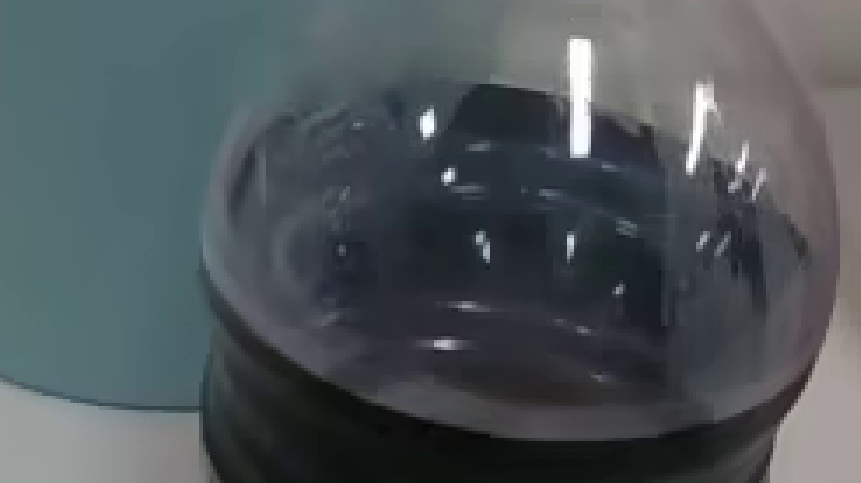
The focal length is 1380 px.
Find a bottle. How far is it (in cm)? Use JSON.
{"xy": [512, 320], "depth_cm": 12.5}
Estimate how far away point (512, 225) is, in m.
0.125
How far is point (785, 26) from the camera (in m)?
0.455
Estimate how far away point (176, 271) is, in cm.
27.8
